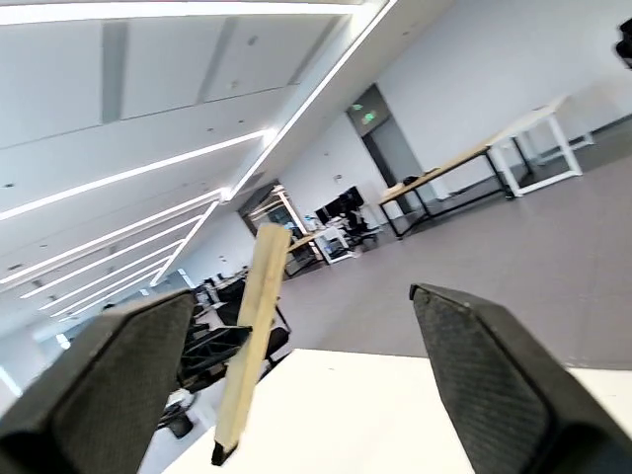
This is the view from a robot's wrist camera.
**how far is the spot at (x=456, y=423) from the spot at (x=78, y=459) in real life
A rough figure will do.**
Just about 0.08 m.

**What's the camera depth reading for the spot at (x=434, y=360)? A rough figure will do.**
The spot at (x=434, y=360) sits about 0.09 m away.

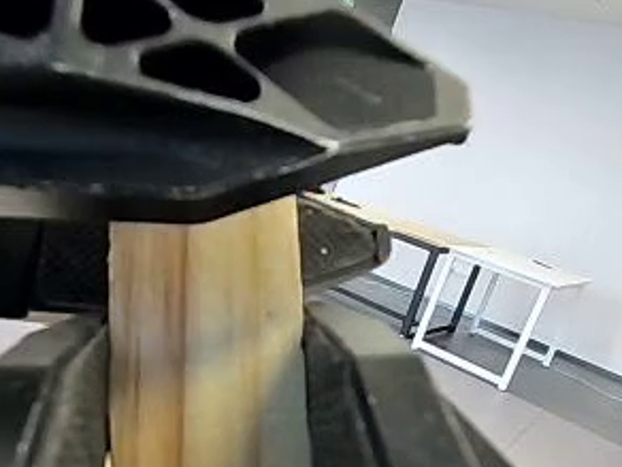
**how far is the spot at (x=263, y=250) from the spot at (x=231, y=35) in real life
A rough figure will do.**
Just about 0.03 m.

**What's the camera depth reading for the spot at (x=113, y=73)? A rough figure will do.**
The spot at (x=113, y=73) sits about 0.06 m away.

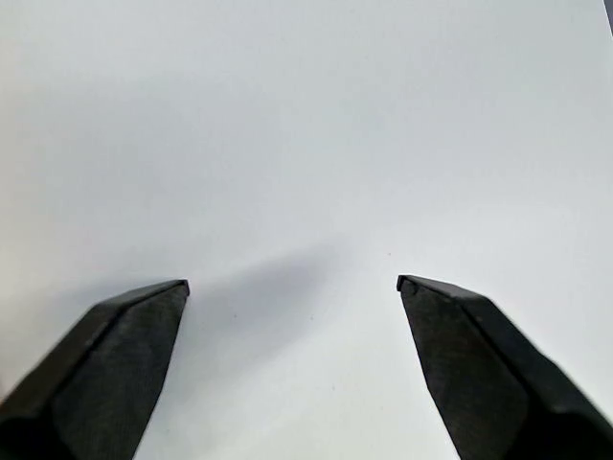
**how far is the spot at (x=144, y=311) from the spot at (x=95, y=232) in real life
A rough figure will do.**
Just about 0.04 m.

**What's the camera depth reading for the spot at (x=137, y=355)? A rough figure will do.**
The spot at (x=137, y=355) sits about 0.07 m away.

